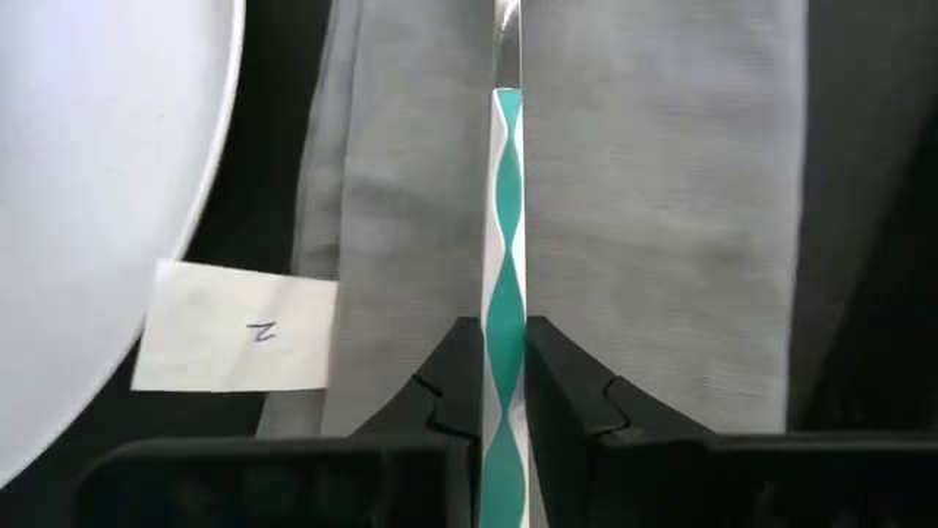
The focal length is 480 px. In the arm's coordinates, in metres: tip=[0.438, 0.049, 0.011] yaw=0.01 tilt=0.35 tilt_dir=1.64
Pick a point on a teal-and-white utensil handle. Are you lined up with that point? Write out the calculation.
Teal-and-white utensil handle: at (504, 220)
Spot straight below the gripper: (509, 335)
Offset right in the picture ≈ -0.002 m
Offset up in the picture ≈ 0.028 m
Picture right, in the arm's axes = (cos(yaw), sin(yaw)) = (cos(0.01), sin(0.01)) = (1.000, 0.010)
Picture up, in the arm's axes = (-sin(yaw), cos(yaw)) = (-0.010, 1.000)
Move = offset right × picture right + offset up × picture up = -0.002 × (1.000, 0.010) + 0.028 × (-0.010, 1.000) = (-0.002, 0.028) m
Target = tip + move = (0.438, 0.049) + (-0.002, 0.028) = (0.436, 0.077) m
Distance to move = √((-0.002)² + 0.028²) = 0.028 m
Lined up (within 0.02 m)? 0.028 ≥ 0.02, so no
